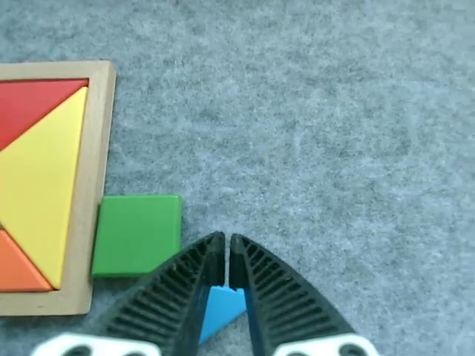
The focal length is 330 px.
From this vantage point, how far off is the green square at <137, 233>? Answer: Estimated at 14.4 cm.
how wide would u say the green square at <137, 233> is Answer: About 3.6 cm.
